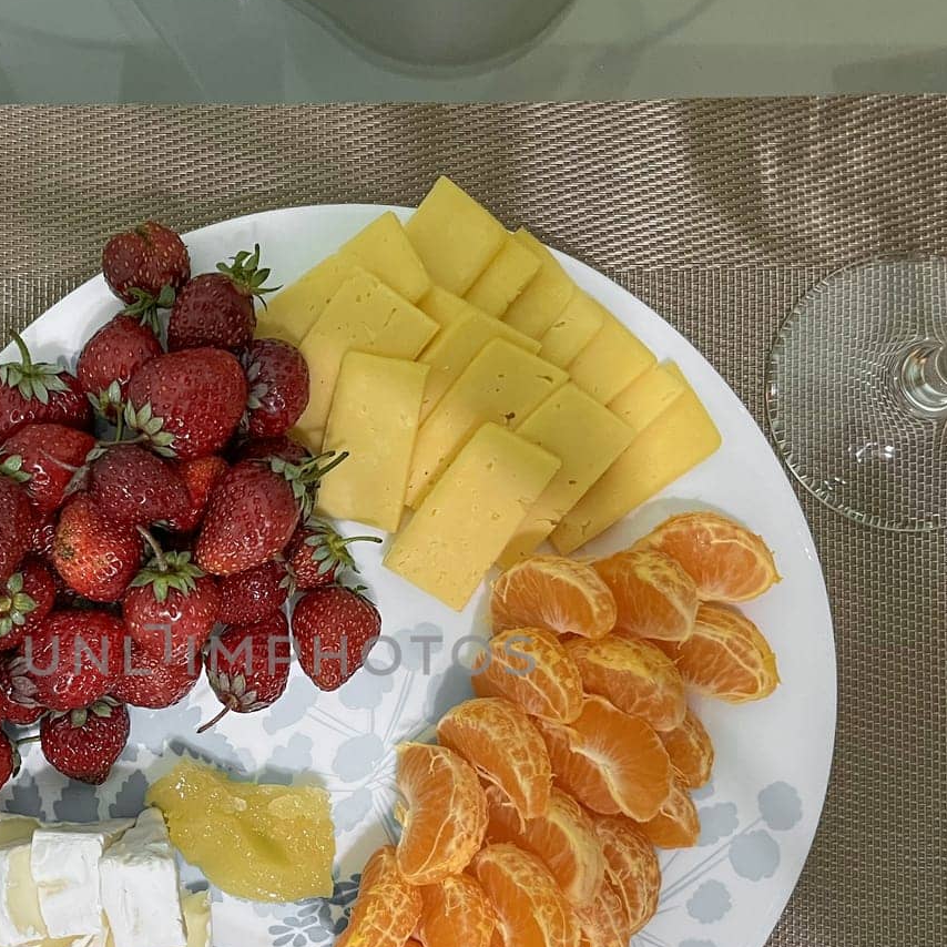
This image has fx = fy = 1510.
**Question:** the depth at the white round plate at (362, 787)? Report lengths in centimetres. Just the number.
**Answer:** 41.1

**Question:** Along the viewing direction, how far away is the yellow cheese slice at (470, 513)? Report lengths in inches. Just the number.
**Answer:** 15.6

